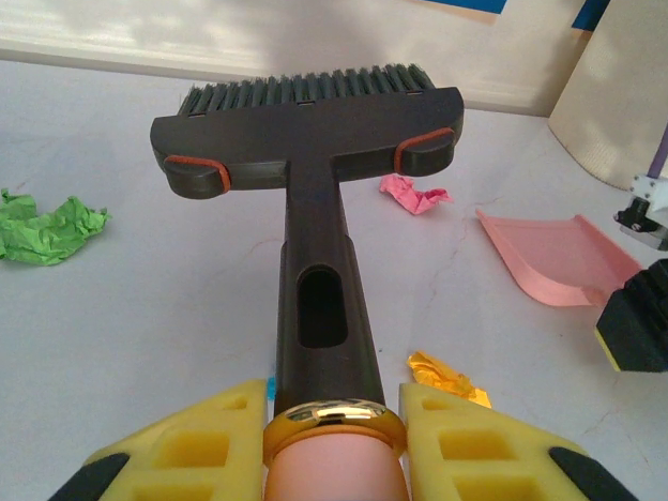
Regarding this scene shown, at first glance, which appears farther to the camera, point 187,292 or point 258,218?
point 258,218

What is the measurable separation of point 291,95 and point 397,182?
0.781 ft

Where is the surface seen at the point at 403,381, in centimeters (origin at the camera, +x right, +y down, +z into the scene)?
(4.9, 9.4, 30.1)

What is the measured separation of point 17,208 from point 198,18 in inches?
13.42

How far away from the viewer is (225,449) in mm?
69

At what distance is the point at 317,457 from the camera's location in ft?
0.24

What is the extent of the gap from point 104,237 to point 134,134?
0.500 ft

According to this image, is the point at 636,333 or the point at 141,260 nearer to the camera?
the point at 636,333

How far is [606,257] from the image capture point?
439mm

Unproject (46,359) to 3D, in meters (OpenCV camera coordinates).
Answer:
(-0.179, 0.068, 0.260)

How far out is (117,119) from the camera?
448mm

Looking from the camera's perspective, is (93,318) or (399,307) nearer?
(93,318)

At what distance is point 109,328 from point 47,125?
0.26m

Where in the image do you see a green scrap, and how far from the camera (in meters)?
(43, 228), 0.307 meters

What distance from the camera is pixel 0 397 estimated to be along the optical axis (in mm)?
240

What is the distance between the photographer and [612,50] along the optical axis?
1.730ft

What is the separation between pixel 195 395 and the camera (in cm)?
26.4

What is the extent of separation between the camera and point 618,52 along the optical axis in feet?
1.70

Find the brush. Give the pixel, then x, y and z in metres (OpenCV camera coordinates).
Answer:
(310, 142), at (-0.010, -0.045, 0.176)
